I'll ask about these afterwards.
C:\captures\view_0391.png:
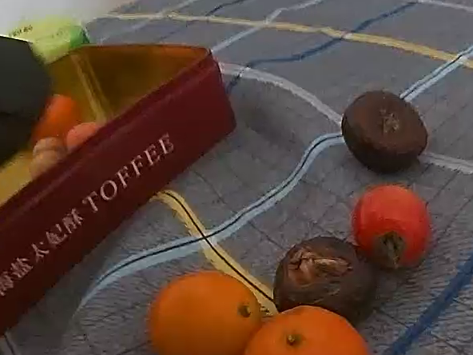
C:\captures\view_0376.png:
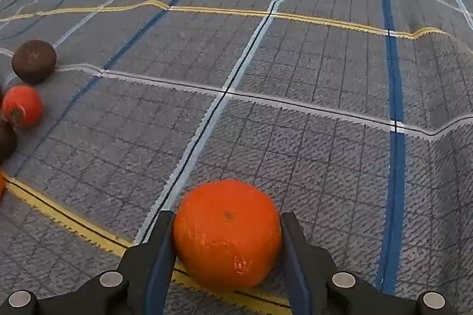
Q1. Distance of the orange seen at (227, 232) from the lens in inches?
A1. 3.8 inches

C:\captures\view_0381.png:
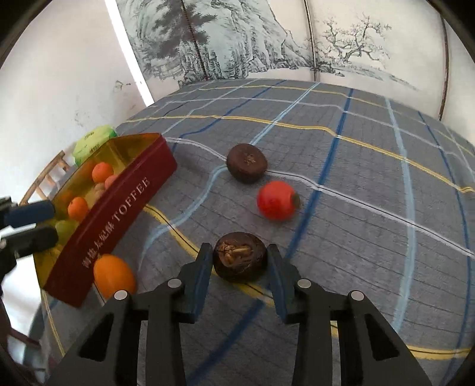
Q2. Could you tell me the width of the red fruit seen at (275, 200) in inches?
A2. 1.3 inches

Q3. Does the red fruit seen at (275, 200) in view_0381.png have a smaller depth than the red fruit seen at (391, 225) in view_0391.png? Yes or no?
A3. yes

